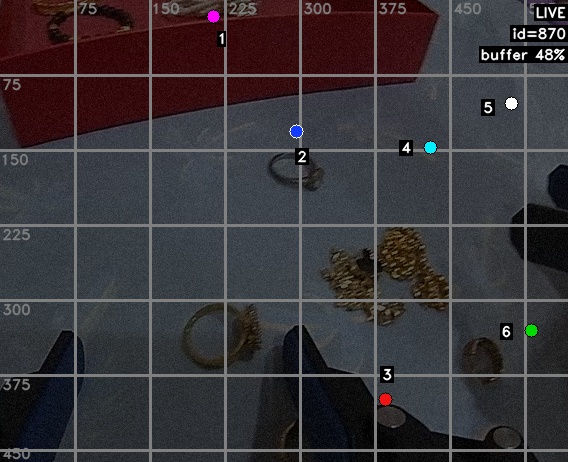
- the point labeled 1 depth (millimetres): 267
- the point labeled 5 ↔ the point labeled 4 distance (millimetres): 119
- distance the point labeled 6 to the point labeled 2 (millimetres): 140
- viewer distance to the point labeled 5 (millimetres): 270
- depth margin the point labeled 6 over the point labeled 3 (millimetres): 26
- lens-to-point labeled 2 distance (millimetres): 200
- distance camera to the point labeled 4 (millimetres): 213
